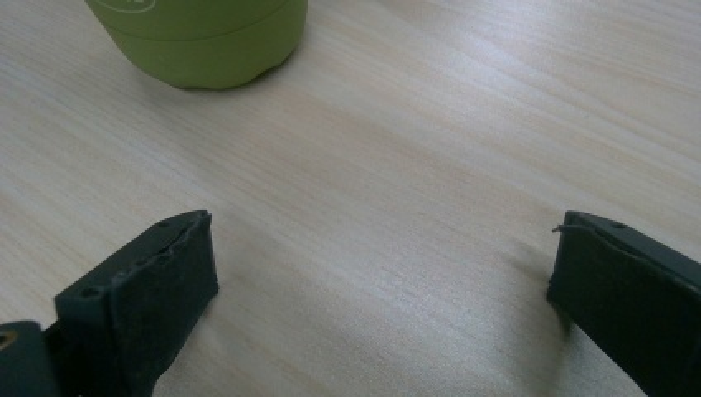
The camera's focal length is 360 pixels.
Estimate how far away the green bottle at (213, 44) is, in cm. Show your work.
Actual size ≈ 5.7 cm
Edges: (116, 44), (296, 44)
Size in pixels = 296 - 116 = 180 px
Distance = focal length * actual size / size in pixels = 360 * 5.7 / 180 = 11.4 cm
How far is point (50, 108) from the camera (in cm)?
12.7
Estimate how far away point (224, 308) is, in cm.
9.6
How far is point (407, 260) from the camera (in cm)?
10.2
